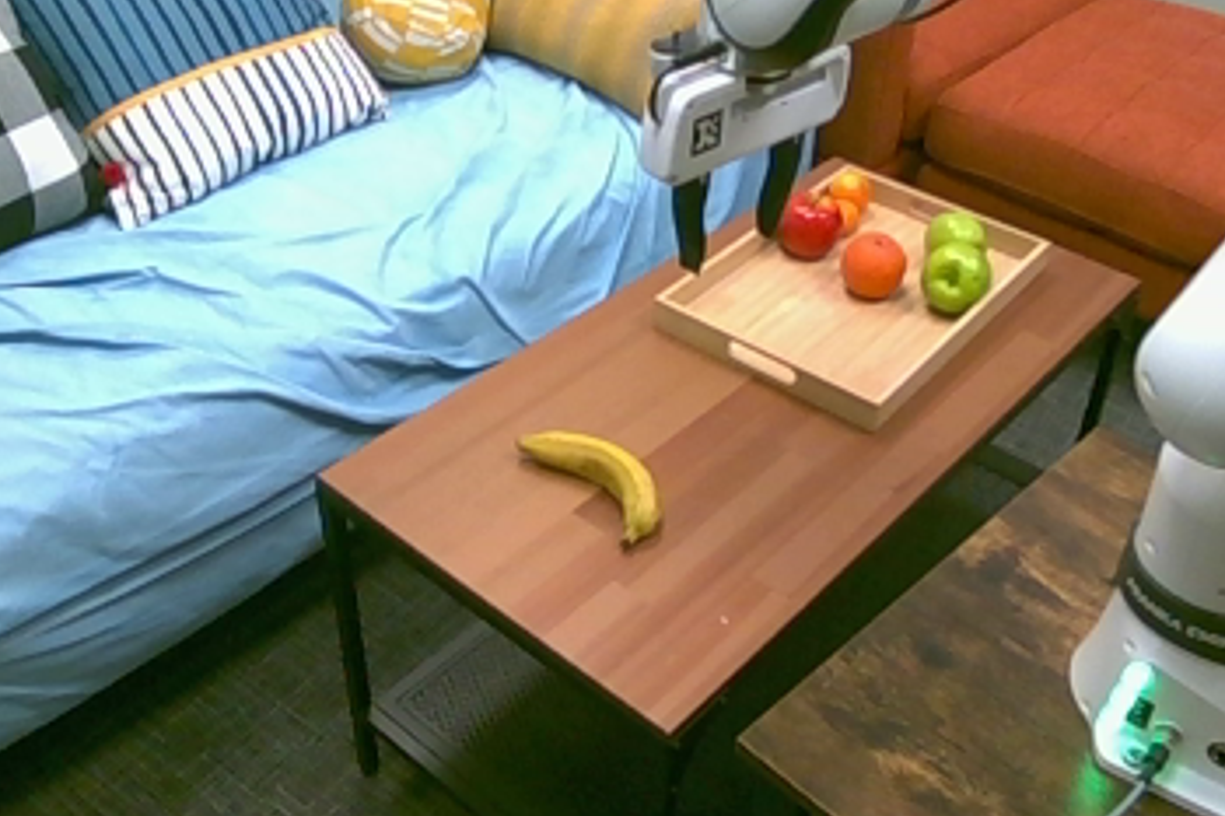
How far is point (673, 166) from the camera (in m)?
1.020
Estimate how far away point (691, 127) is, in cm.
101.4
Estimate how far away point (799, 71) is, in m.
1.078
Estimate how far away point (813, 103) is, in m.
1.105
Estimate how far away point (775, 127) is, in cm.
108.5
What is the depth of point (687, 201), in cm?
107.8
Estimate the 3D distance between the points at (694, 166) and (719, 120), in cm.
3.8
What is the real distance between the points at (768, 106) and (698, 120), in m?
0.076
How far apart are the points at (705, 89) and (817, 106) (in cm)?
14.4
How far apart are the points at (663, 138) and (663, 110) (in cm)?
2.0
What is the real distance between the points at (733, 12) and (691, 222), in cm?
24.6
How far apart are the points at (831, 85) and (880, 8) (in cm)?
21.2
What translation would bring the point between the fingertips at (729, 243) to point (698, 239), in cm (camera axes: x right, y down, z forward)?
-3.0, 0.0, -5.3
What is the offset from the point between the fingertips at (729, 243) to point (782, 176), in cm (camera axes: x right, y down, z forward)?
4.2, -5.4, -1.3
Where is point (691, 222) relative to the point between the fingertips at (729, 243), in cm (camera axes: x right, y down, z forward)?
-3.6, -1.3, -5.9
